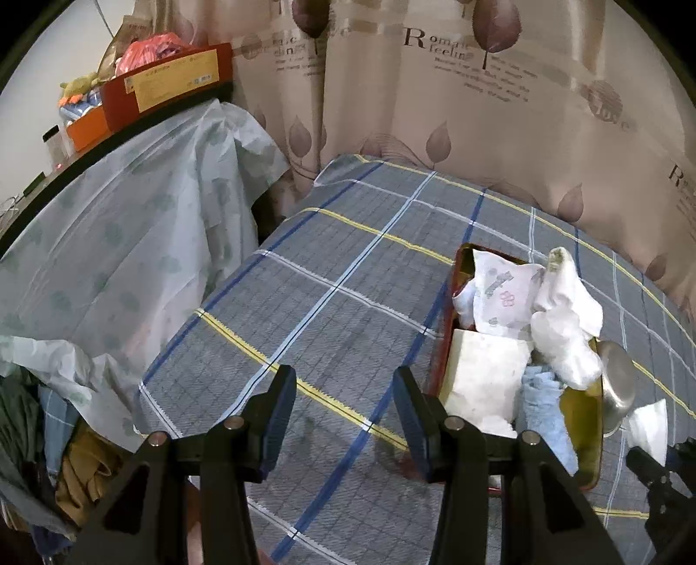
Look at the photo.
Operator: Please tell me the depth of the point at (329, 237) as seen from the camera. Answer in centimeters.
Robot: 34.0 cm
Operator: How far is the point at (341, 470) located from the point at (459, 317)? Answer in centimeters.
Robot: 15.4 cm
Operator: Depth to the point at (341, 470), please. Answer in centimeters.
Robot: 17.3 cm
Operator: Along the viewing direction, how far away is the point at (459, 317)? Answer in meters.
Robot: 0.207 m
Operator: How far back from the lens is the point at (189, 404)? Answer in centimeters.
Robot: 20.2 cm
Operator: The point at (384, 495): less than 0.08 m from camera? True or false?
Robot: False
